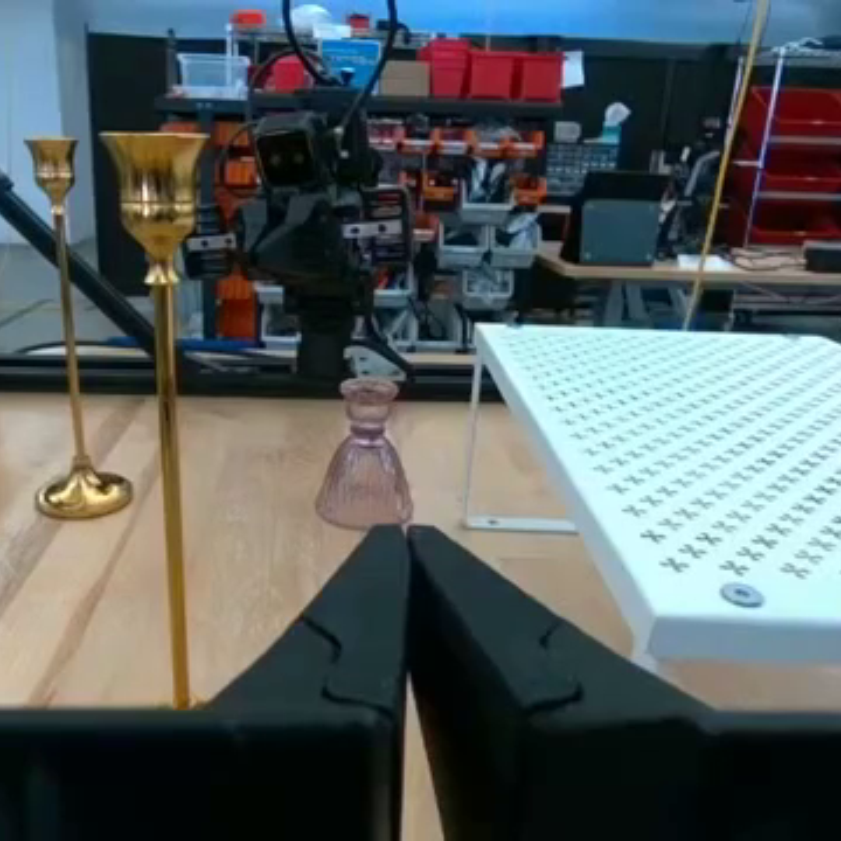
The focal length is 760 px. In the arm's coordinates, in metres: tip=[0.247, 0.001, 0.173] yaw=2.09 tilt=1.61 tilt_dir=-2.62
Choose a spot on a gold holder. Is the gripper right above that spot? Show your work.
Gold holder: at (85, 494)
Where the gripper would land: below the picture
Offset right in the picture ≈ -0.176 m
Offset up in the picture ≈ 0.379 m
Picture right, in the arm's axes = (cos(yaw), sin(yaw)) = (cos(2.09), sin(2.09)) = (-0.496, 0.868)
Picture up, in the arm's axes = (-sin(yaw), cos(yaw)) = (-0.868, -0.496)
Move = offset right * picture right + offset up * picture up = -0.176 * (-0.496, 0.868) + 0.379 * (-0.868, -0.496) = (-0.242, -0.341) m
Goal = tip + move = (0.247, 0.001) + (-0.242, -0.341) = (0.005, -0.340) m
Distance to move = sqrt((-0.242)^2 + (-0.341)^2) = 0.418 m
Lined up (within 0.02 m)? 0.418 >= 0.02, so no
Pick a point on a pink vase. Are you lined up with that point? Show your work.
Pink vase: at (365, 489)
Where the gripper would land: below the picture
Offset right in the picture ≈ 0.016 m
Offset up in the picture ≈ 0.369 m
Picture right, in the arm's axes = (cos(yaw), sin(yaw)) = (cos(2.09), sin(2.09)) = (-0.496, 0.868)
Picture up, in the arm's axes = (-sin(yaw), cos(yaw)) = (-0.868, -0.496)
Move = offset right * picture right + offset up * picture up = 0.016 * (-0.496, 0.868) + 0.369 * (-0.868, -0.496) = (-0.328, -0.169) m
Goal = tip + move = (0.247, 0.001) + (-0.328, -0.169) = (-0.081, -0.168) m
Distance to move = sqrt((-0.328)^2 + (-0.169)^2) = 0.369 m
Lined up (within 0.02 m)? 0.369 >= 0.02, so no
